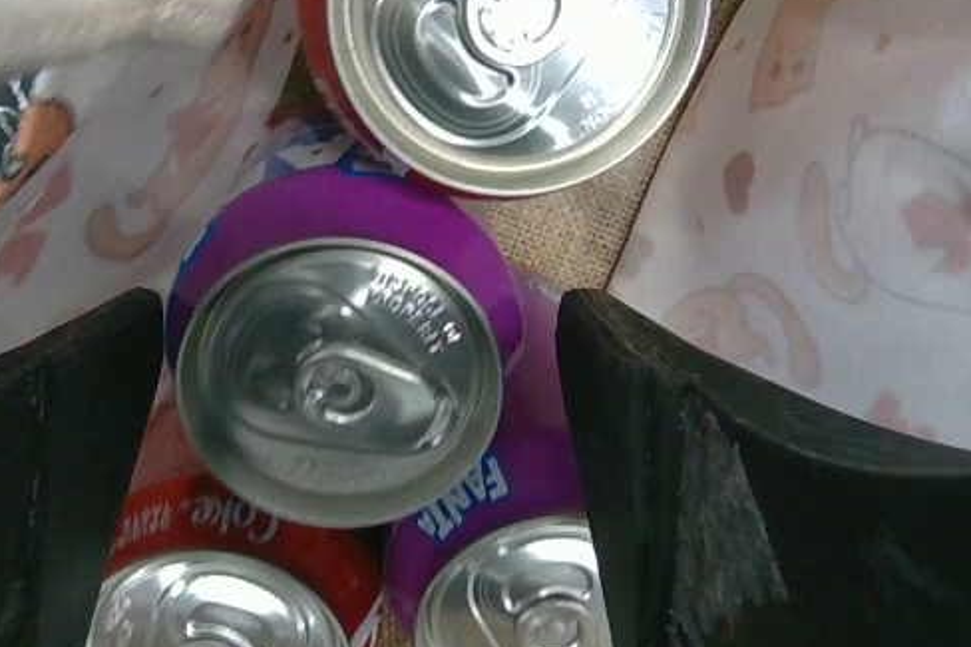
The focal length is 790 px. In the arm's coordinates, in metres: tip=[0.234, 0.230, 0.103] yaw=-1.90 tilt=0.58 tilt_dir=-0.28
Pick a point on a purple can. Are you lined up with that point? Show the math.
Purple can: pixel (347, 309)
Going straight down, the gripper lands at: (360, 304)
Offset right in the picture ~ -0.001 m
Offset up in the picture ~ 0.010 m
Picture right, in the arm's axes = (cos(yaw), sin(yaw)) = (cos(-1.90), sin(-1.90)) = (-0.323, -0.946)
Picture up, in the arm's axes = (-sin(yaw), cos(yaw)) = (0.946, -0.323)
Move = offset right * picture right + offset up * picture up = -0.001 * (-0.323, -0.946) + 0.010 * (0.946, -0.323) = (0.010, -0.002) m
Target = tip + move = (0.234, 0.230) + (0.010, -0.002) = (0.244, 0.228) m
Length of the move = sqrt(0.010**2 + (-0.002)**2) = 0.010 m
Lined up (within 0.02 m)? 0.010 < 0.02, so yes
